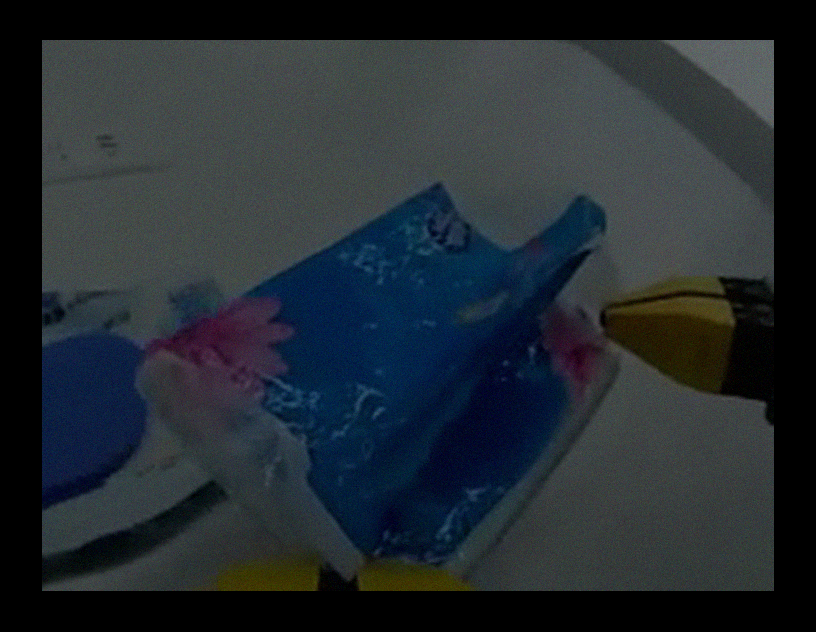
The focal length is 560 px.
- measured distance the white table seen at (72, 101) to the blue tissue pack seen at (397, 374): 39.5 cm
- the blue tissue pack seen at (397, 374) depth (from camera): 13.0 cm
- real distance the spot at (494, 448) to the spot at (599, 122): 72.6 cm
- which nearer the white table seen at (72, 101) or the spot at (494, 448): the spot at (494, 448)
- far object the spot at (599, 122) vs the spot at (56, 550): the spot at (599, 122)
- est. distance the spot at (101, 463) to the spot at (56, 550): 4.3 cm
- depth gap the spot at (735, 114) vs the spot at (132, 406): 143.3 cm
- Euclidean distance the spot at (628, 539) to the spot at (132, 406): 27.8 cm
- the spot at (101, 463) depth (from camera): 20.2 cm
